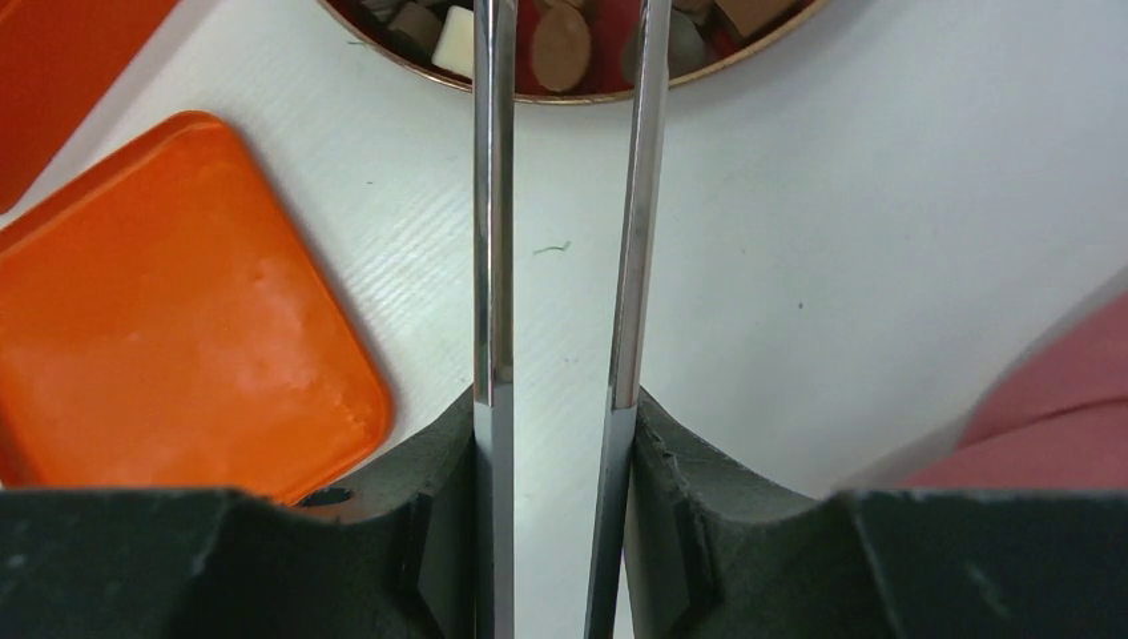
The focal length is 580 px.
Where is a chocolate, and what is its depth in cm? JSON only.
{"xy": [562, 36], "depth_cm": 24.0}
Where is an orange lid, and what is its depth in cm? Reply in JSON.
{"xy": [189, 378], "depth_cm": 27.5}
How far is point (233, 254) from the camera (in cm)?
27.3
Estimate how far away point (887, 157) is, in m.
0.24
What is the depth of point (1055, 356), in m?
0.22
